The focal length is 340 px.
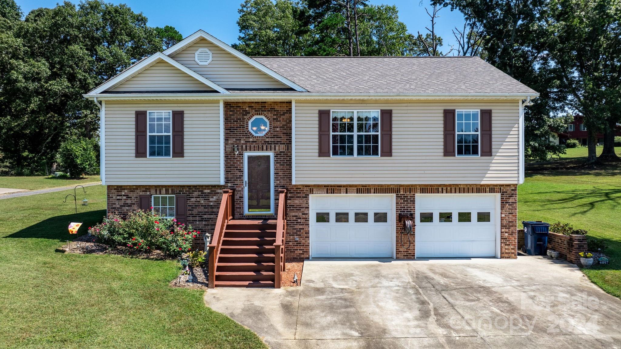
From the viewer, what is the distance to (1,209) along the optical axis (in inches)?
587

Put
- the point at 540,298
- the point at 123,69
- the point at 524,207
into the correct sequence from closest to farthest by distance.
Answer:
the point at 540,298
the point at 524,207
the point at 123,69

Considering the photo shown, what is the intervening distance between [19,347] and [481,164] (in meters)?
11.6

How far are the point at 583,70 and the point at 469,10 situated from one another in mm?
10743

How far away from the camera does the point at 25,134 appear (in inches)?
1326

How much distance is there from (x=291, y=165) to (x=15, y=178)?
2917 cm

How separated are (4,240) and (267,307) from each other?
8.88 m

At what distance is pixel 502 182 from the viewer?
10.7 m

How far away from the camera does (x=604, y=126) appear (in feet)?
87.2

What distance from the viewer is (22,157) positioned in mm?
33906

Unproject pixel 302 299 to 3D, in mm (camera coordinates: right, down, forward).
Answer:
(-188, 2810, 7754)

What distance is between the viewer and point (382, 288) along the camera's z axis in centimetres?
837

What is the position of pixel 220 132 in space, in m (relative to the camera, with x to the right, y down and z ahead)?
(-2.79, -1.31, 10.62)

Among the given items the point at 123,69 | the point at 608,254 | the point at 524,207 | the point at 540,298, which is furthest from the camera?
the point at 123,69

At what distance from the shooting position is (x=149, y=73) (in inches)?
423

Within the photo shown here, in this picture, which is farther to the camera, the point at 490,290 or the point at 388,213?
the point at 388,213

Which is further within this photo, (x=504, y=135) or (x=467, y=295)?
(x=504, y=135)

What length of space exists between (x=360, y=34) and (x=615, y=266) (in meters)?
28.4

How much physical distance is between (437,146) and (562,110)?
82.5 feet

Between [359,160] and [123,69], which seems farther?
[123,69]

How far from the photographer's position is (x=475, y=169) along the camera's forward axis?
10.7 meters

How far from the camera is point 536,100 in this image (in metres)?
27.3

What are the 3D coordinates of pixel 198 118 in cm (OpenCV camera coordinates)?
(-348, -173, 1066)
